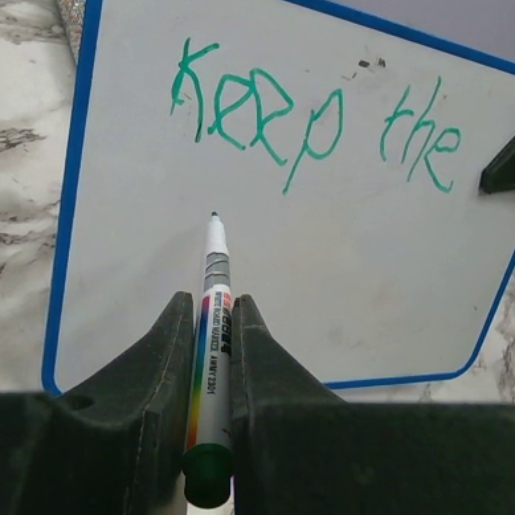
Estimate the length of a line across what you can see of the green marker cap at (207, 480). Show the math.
True size ≈ 1.1 cm
Edge pixels: (207, 444), (207, 507)
Apparent size = 507 - 444 = 63 px
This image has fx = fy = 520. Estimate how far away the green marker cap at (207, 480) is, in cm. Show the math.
Distance = focal length × true size / apparent size = 520 × 1.1 / 63 = 9.1 cm
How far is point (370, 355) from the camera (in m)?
0.329
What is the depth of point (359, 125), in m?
0.262
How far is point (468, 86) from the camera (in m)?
0.279
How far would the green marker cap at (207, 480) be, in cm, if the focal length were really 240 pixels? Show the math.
Distance = focal length × true size / apparent size = 240 × 1.1 / 63 = 4.2 cm
